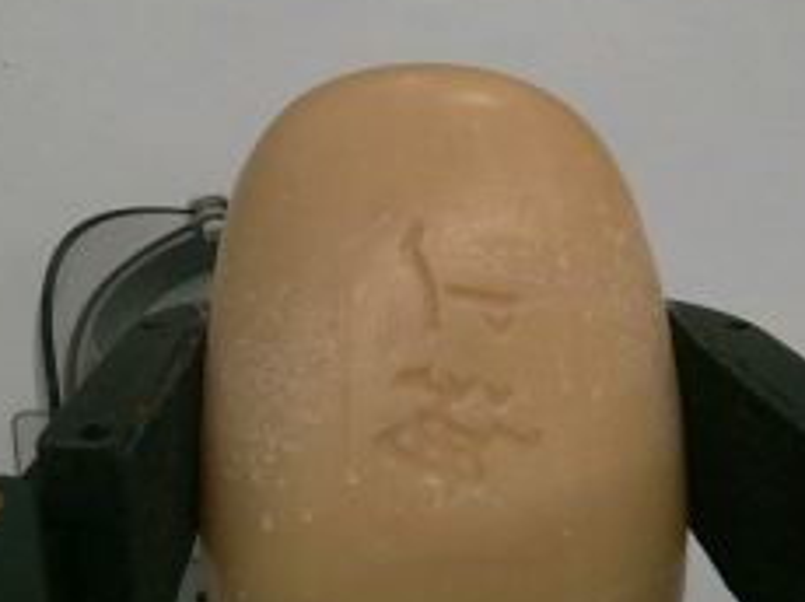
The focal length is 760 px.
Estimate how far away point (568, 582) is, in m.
0.07
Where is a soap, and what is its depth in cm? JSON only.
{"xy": [442, 460], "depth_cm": 7.2}
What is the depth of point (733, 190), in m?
0.26
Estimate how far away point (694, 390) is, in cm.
8.5
